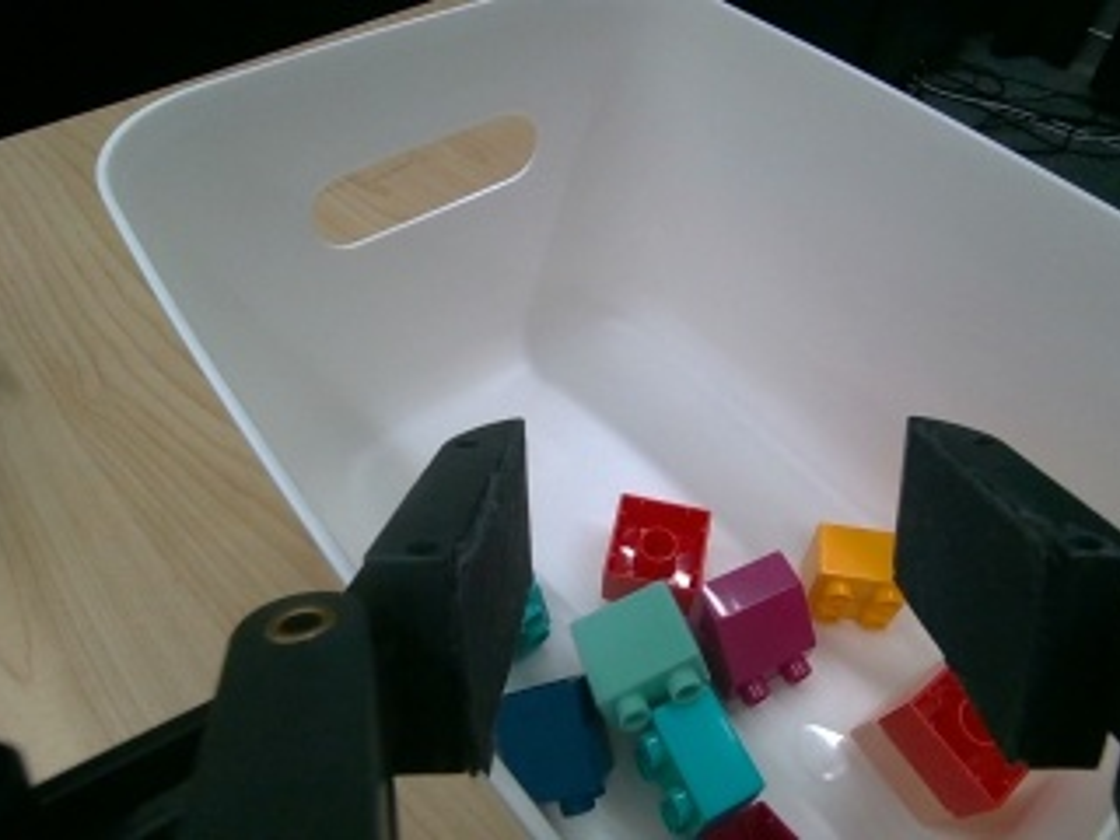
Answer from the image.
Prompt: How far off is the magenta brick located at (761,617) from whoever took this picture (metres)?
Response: 0.229

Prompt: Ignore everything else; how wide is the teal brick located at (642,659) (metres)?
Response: 0.030

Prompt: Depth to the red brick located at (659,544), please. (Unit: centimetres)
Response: 24.8

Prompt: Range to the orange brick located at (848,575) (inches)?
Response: 9.4

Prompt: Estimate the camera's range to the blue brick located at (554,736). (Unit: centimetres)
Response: 20.9

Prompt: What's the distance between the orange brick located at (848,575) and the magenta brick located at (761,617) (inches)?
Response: 1.3

